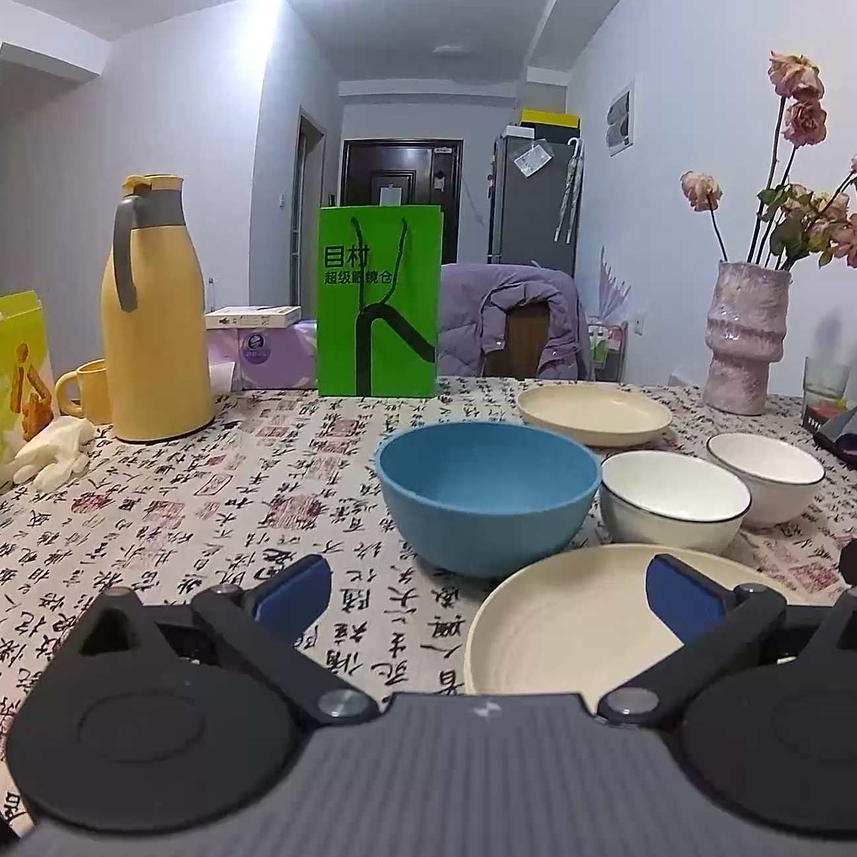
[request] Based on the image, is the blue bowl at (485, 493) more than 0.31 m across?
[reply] No
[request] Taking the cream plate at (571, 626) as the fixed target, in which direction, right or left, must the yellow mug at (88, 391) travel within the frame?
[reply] right
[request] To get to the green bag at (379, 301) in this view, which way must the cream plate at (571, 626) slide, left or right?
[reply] left
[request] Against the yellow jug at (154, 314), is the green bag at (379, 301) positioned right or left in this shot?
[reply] right
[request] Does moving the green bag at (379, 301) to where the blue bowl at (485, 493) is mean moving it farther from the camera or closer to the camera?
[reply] closer
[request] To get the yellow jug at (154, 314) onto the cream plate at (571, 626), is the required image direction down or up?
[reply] down
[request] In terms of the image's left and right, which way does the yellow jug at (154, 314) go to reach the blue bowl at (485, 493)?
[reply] right
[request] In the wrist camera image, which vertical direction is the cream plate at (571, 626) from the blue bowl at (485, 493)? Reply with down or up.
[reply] down
